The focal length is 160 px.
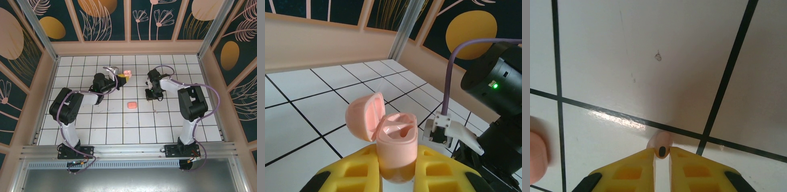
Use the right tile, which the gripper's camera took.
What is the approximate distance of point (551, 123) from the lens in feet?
0.39

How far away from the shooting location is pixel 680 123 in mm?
97

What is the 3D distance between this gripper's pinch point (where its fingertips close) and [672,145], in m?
0.01

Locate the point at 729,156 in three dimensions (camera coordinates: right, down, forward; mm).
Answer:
(44, 37, 98)

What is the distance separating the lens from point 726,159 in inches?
3.90

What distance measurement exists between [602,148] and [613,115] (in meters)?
0.03

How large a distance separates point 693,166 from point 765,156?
0.05 m

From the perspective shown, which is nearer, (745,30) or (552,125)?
(745,30)

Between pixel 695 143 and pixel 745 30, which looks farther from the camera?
pixel 695 143

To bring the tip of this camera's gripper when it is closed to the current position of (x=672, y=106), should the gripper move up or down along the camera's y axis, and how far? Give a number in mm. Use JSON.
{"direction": "up", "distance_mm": 29}

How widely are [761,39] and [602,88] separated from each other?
8.9 centimetres

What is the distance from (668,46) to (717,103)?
4.1 cm

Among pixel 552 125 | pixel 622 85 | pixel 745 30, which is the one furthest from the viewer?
pixel 552 125

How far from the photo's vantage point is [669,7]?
7.7 centimetres

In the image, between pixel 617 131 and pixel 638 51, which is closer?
pixel 638 51

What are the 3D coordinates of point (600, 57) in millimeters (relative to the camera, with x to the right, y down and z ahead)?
(-34, -24, 92)

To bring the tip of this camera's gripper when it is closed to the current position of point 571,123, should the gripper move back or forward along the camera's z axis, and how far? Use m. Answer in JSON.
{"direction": "forward", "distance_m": 0.021}

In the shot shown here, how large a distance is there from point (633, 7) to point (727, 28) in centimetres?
4.8

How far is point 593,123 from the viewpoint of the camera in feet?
0.36

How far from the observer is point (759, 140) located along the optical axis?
0.09m

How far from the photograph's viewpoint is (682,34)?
0.261ft

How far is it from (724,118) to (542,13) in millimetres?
120

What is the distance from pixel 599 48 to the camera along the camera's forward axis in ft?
0.30

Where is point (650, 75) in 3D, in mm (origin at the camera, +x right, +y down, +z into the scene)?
(-4, -12, 90)

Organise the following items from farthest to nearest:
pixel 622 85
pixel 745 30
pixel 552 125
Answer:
1. pixel 552 125
2. pixel 622 85
3. pixel 745 30

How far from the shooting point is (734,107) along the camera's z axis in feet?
0.28

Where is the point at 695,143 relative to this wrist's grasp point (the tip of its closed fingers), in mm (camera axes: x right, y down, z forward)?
(21, -6, 6)
